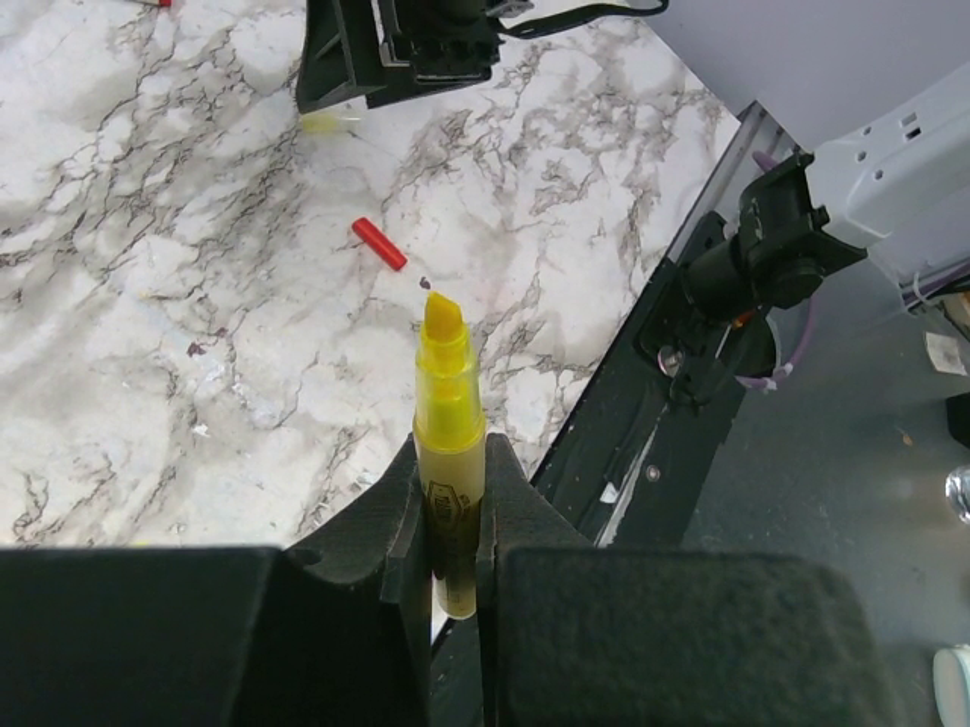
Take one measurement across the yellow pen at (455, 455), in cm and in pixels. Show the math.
Physical size: about 1.1 cm
Edges: (417, 455), (484, 455)
Size in pixels = 484 - 417 = 67 px
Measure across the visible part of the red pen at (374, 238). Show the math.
Physical size: about 4.2 cm
Edges: (356, 220), (402, 266)
Size in pixels = sqrt((402 - 356)^2 + (266 - 220)^2) = 65 px
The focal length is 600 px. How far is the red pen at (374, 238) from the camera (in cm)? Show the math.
Depth = focal length * physical size / size in pixels = 600 * 4.2 / 65 = 38.8 cm
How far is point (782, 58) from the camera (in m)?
0.64
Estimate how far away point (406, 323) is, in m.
0.40
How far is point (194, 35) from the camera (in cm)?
38.9
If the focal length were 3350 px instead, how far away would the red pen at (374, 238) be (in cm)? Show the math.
Depth = focal length * physical size / size in pixels = 3350 * 4.2 / 65 = 216.5 cm
